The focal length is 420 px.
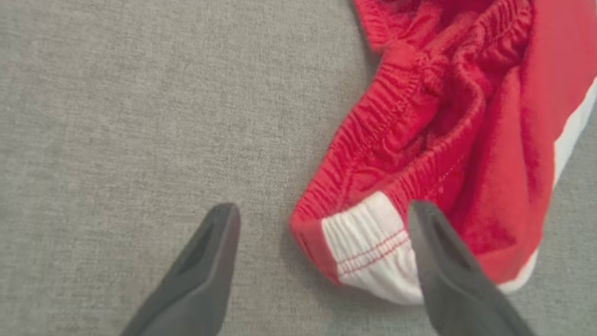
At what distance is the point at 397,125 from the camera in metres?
0.16

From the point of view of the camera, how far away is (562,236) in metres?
0.19

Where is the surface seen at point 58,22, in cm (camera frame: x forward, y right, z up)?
(16.3, -8.9, 5.4)

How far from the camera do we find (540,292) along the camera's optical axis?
175 millimetres

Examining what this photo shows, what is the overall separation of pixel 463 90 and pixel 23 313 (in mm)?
159

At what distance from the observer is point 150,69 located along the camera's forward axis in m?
0.16

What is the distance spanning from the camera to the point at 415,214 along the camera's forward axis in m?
0.10

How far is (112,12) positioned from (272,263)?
11.6 centimetres

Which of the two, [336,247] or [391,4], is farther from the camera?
[391,4]

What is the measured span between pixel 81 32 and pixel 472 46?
0.486ft

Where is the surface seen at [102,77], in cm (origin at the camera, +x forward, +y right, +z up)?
(15.7, -7.0, 3.2)

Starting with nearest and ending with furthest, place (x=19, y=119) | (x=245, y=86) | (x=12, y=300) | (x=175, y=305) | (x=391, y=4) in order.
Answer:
(x=175, y=305), (x=12, y=300), (x=19, y=119), (x=245, y=86), (x=391, y=4)

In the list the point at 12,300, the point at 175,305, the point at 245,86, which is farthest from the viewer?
the point at 245,86

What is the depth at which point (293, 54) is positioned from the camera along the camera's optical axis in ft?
0.62

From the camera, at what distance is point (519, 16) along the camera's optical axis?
6.94 inches

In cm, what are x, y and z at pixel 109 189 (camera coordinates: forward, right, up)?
(14.0, -6.0, -0.7)

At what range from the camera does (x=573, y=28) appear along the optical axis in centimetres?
21.0

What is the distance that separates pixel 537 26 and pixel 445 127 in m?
0.07

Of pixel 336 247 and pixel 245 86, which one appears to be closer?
pixel 336 247

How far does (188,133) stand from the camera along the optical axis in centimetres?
15.6

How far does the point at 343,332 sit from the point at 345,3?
16.1cm

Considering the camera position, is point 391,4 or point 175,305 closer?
point 175,305
